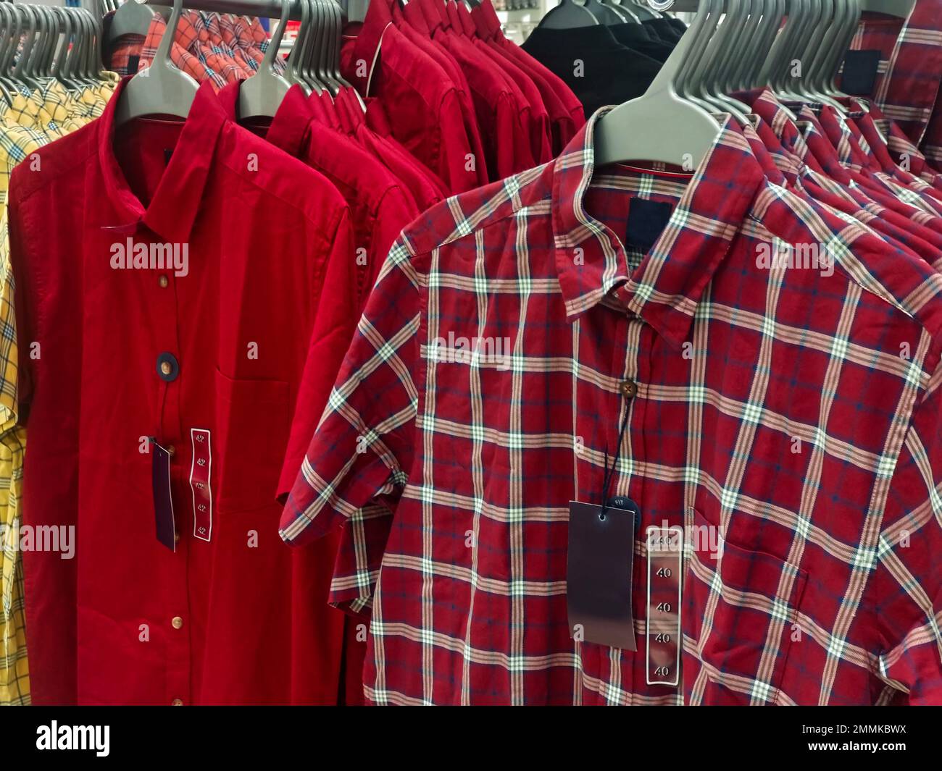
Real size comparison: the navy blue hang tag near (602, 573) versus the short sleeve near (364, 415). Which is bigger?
short sleeve
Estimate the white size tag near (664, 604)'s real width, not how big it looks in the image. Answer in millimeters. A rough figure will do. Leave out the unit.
25
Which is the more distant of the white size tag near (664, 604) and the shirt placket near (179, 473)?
shirt placket
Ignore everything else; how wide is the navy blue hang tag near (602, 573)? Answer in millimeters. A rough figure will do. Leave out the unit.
53
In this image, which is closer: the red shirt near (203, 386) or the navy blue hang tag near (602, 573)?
navy blue hang tag
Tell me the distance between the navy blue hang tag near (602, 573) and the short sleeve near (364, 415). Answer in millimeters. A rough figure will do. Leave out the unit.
242
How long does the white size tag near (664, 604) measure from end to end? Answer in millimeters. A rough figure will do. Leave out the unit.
124
